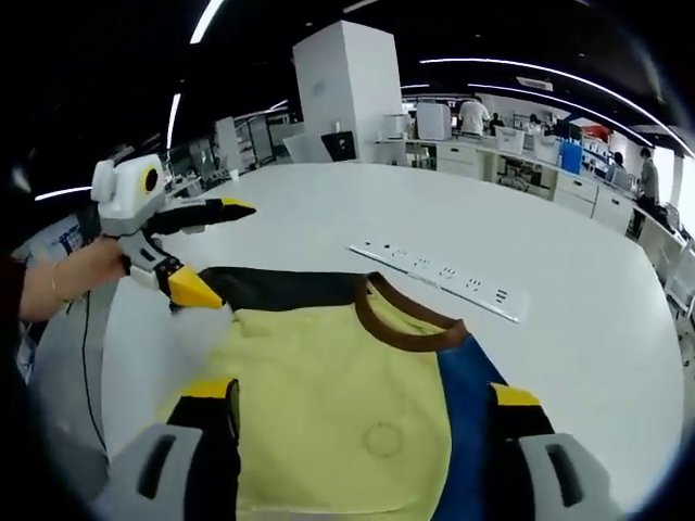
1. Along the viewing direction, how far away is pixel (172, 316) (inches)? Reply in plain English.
The depth of pixel (172, 316) is 12.1 in.
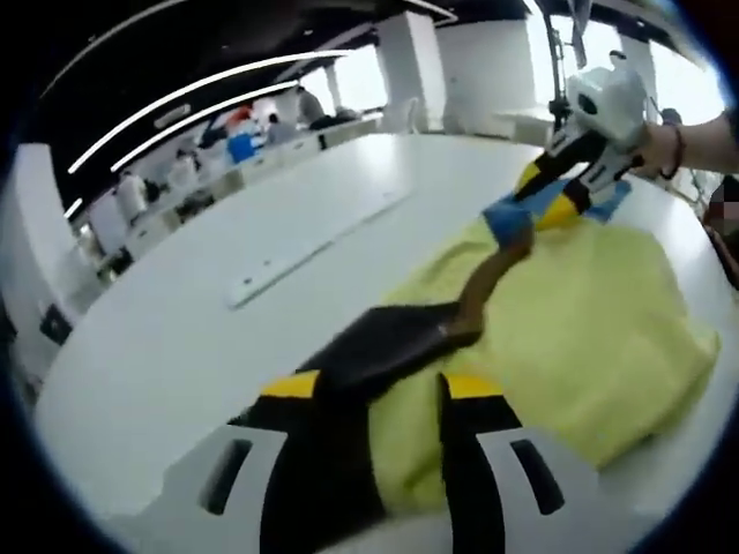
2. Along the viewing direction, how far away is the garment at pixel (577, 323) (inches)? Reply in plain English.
The depth of the garment at pixel (577, 323) is 4.9 in.
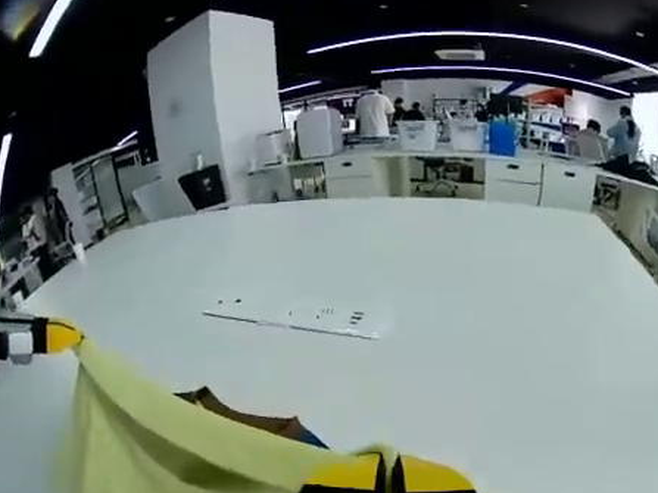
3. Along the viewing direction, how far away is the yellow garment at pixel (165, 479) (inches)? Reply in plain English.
The depth of the yellow garment at pixel (165, 479) is 6.9 in.
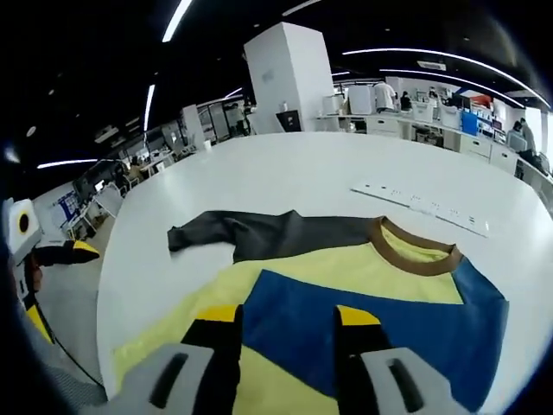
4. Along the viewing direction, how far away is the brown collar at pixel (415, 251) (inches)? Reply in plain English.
The depth of the brown collar at pixel (415, 251) is 7.3 in.
